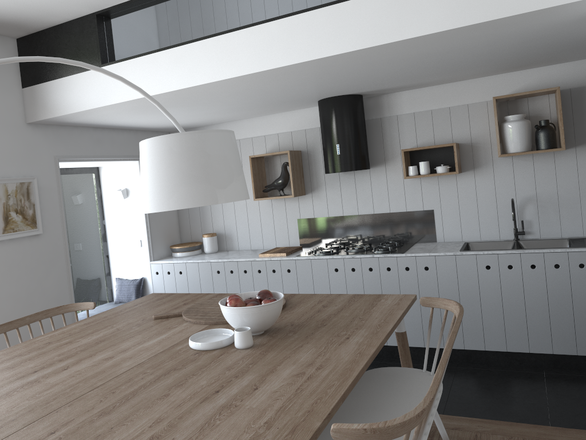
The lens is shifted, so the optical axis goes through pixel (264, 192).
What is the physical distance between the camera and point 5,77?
4.02 metres

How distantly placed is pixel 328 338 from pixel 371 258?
216 cm

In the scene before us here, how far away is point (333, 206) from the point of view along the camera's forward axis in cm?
500

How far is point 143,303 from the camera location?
3349 millimetres

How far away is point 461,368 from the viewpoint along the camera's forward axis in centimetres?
392

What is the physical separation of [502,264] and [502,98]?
4.33ft

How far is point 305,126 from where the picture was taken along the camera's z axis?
5.09 m

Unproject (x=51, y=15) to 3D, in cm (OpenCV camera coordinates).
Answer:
(-156, -130, 372)

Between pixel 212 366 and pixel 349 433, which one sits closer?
pixel 349 433

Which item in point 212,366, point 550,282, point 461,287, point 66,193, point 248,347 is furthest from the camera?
point 66,193

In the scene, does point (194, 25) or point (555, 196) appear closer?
point (194, 25)

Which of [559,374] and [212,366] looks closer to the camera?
[212,366]

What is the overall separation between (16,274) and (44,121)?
4.08ft

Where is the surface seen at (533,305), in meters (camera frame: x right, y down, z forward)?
(2.00, 0.83, 3.75)

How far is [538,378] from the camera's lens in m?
3.59

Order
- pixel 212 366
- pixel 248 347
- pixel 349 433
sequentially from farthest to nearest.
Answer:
1. pixel 248 347
2. pixel 212 366
3. pixel 349 433

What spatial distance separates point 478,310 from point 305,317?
1983 millimetres

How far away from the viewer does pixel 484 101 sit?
14.2 ft

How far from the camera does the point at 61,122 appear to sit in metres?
4.32

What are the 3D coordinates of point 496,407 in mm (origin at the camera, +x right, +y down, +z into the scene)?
(1500, 1379, 3250)

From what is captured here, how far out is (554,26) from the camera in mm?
2829

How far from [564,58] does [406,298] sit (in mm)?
2452

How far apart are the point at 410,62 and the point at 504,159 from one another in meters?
1.52
